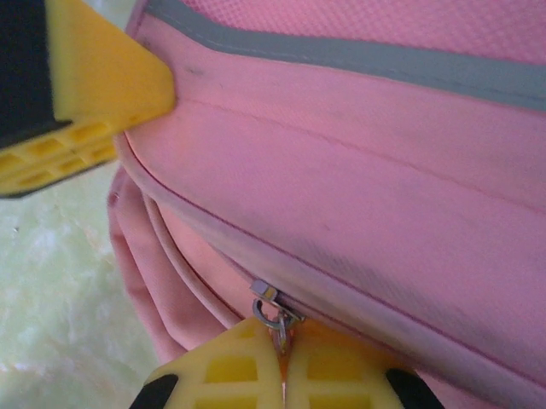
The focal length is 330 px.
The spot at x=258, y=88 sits 0.09 meters from the camera.
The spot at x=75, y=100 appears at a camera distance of 0.08 meters.
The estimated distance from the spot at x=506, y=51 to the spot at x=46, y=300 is 0.31 meters.
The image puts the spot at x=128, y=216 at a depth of 0.15 meters.
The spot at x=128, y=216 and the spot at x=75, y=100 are 0.07 meters apart.
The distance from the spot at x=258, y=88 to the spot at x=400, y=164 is 0.05 meters.
